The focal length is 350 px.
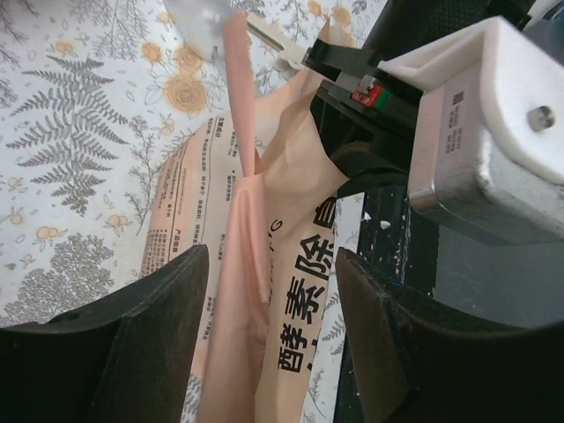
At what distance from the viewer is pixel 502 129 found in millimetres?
78

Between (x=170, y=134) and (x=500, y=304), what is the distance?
49.8 cm

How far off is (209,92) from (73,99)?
0.134 metres

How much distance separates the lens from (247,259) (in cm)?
15.8

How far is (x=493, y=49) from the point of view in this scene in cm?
8.1

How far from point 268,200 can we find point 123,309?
10.2 cm

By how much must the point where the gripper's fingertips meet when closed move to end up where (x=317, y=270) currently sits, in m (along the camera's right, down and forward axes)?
(0.025, 0.014, 0.047)

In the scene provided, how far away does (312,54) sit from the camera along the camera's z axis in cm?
18.7

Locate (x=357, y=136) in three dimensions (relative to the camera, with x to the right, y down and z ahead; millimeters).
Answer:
(38, -36, 158)

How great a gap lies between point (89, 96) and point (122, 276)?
0.587 feet

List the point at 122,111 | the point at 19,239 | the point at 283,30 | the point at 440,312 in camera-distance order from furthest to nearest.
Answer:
the point at 283,30, the point at 122,111, the point at 19,239, the point at 440,312

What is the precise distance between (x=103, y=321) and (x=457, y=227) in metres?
0.095

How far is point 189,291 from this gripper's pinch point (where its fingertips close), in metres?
0.045

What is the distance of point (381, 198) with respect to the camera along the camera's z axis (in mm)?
443

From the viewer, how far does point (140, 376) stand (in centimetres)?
7.4

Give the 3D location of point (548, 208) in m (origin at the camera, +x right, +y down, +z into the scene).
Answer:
(0.066, -0.002, 0.082)

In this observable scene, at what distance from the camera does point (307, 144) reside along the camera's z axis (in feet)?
0.563

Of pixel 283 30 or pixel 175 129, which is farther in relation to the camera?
pixel 283 30

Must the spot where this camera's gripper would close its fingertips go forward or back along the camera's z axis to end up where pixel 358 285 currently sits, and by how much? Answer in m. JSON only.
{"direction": "back", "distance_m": 0.043}

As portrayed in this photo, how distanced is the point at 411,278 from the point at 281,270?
30.5 centimetres

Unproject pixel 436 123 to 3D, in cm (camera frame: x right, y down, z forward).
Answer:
(4.5, -2.5, 9.5)

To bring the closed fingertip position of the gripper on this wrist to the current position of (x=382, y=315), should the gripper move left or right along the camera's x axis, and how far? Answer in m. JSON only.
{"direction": "right", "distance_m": 0.027}

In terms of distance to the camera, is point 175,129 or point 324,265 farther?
point 175,129

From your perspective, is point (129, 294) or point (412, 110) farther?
point (412, 110)

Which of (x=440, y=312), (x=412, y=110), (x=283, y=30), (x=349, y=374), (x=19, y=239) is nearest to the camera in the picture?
(x=440, y=312)

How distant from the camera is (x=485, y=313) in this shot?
1.563ft

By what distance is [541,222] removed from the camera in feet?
0.278
